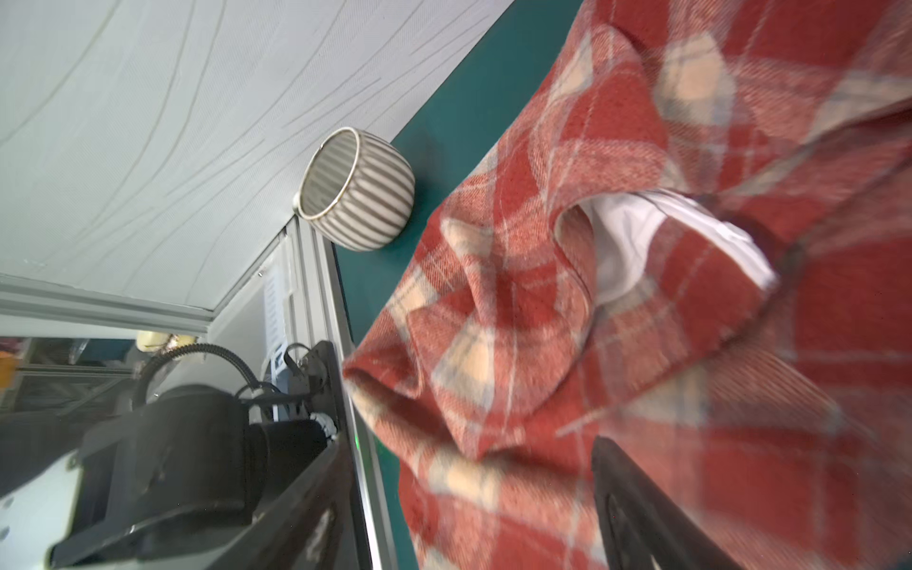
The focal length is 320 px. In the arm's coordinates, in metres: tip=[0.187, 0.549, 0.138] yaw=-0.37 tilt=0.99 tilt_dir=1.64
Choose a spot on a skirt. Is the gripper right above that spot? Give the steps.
Skirt: at (641, 346)
Spot straight below the gripper: (559, 447)
Gap right in the picture ≈ 0.047 m
Gap up in the picture ≈ 0.044 m
Picture right, in the arm's axes = (cos(yaw), sin(yaw)) = (cos(-0.37), sin(-0.37)) = (0.932, -0.362)
Picture up, in the arm's axes = (-sin(yaw), cos(yaw)) = (0.362, 0.932)
Move = gap right × picture right + gap up × picture up = 0.047 × (0.932, -0.362) + 0.044 × (0.362, 0.932) = (0.060, 0.024) m
Goal = tip + move = (0.187, 0.549) + (0.060, 0.024) = (0.247, 0.573) m
Distance to move = √(0.060² + 0.024²) = 0.065 m
Lined up (within 0.02 m)? 0.065 ≥ 0.02, so no
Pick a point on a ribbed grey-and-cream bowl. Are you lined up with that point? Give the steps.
Ribbed grey-and-cream bowl: at (360, 197)
Spot straight below the gripper: (559, 447)
Gap right in the picture ≈ -0.137 m
Gap up in the picture ≈ 0.177 m
Picture right, in the arm's axes = (cos(yaw), sin(yaw)) = (cos(-0.37), sin(-0.37)) = (0.932, -0.362)
Picture up, in the arm's axes = (-sin(yaw), cos(yaw)) = (0.362, 0.932)
Move = gap right × picture right + gap up × picture up = -0.137 × (0.932, -0.362) + 0.177 × (0.362, 0.932) = (-0.064, 0.215) m
Goal = tip + move = (0.187, 0.549) + (-0.064, 0.215) = (0.123, 0.764) m
Distance to move = √((-0.064)² + 0.215²) = 0.224 m
Lined up (within 0.02 m)? 0.224 ≥ 0.02, so no
